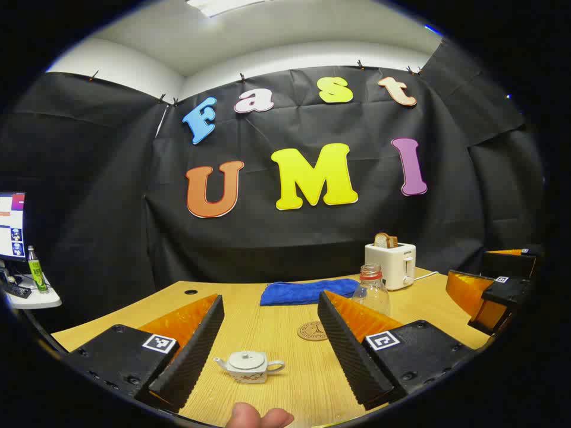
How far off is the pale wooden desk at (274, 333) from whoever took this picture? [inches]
13.0 inches.
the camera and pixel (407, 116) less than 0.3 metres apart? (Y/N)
N.
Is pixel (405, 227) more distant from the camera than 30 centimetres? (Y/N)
Y.
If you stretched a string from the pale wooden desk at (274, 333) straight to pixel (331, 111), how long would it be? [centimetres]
95.6 centimetres.
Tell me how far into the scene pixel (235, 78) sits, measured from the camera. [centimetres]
88.7 centimetres.
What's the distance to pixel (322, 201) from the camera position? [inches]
27.5 inches.
